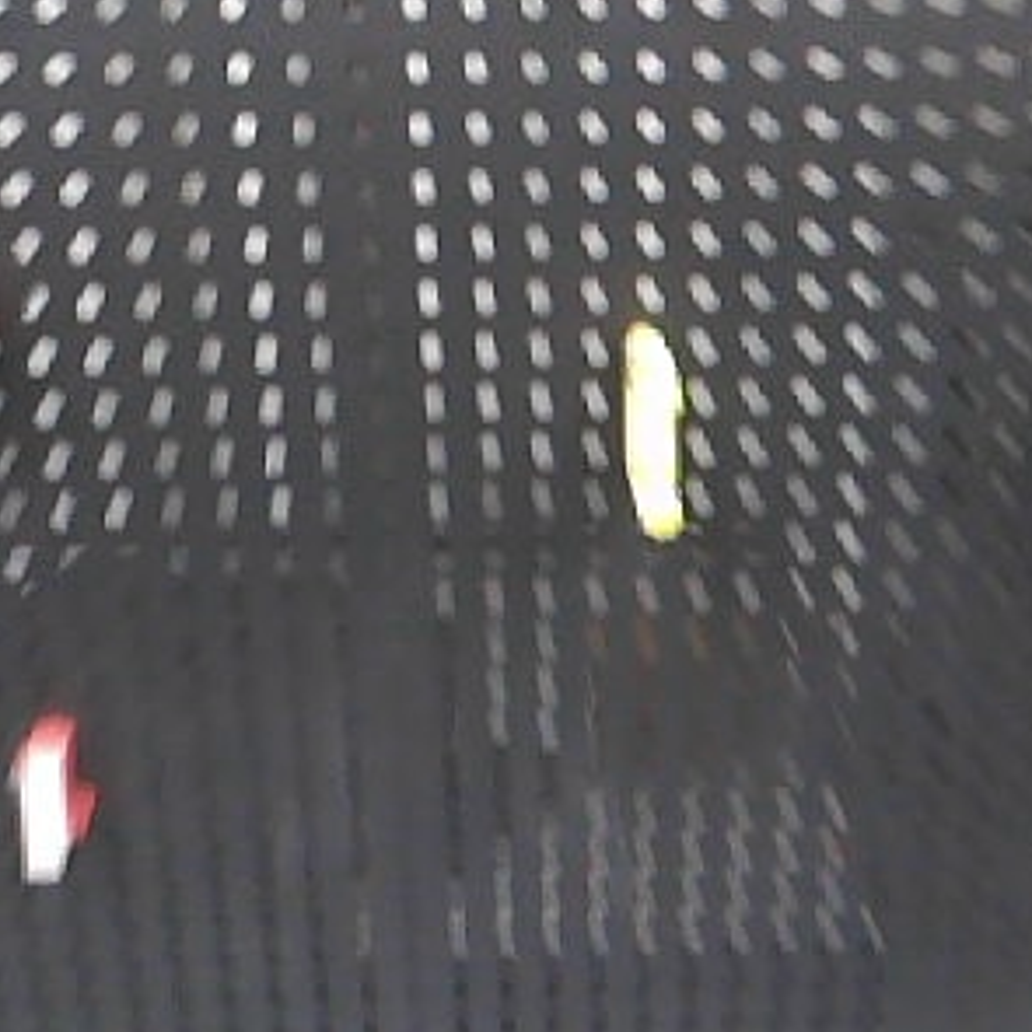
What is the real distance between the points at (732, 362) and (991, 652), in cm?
12.7
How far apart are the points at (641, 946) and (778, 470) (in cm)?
17.5
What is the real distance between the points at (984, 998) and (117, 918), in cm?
29.8
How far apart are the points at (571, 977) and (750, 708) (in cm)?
11.9
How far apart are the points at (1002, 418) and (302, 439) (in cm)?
20.6
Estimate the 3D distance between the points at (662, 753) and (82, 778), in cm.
18.6
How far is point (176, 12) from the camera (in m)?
0.452
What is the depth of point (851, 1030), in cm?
60.7
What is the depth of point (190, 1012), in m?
0.596
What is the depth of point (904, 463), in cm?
51.5
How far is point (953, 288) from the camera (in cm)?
49.4
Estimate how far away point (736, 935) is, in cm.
58.7
